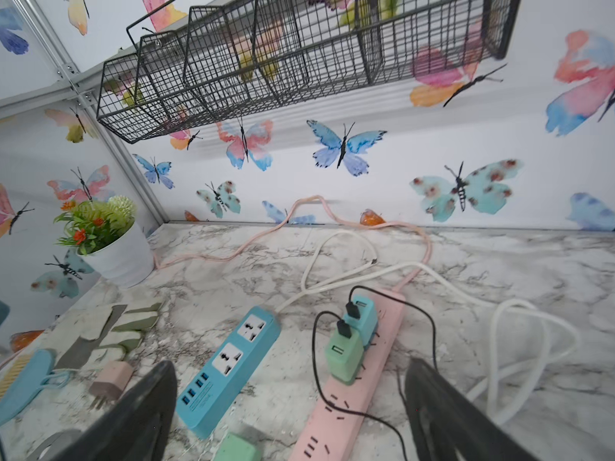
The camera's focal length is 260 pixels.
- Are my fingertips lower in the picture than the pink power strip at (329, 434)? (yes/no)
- No.
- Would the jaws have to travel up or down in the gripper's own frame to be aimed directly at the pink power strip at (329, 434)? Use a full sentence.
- To aim directly at the pink power strip at (329, 434), the end effector must shift, in its own frame, down.
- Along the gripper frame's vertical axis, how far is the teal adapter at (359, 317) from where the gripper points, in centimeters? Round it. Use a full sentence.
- For the arm to point straight at the teal adapter at (359, 317), its up/down shift in the gripper frame is 12 centimeters down.
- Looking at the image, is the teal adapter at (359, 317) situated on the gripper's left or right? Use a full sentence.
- The teal adapter at (359, 317) is positioned to the gripper's right.
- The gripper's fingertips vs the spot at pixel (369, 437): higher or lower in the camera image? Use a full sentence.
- The gripper's fingertips are higher in the camera image.
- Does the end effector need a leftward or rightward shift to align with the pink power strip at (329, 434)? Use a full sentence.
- With respect to the fingers, the pink power strip at (329, 434) is located on the right.
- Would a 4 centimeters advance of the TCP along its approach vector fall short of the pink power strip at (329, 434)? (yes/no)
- yes
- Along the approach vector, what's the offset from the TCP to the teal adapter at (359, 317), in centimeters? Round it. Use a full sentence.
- Along where the gripper points, the separation between its tips and the teal adapter at (359, 317) is 15 centimeters.
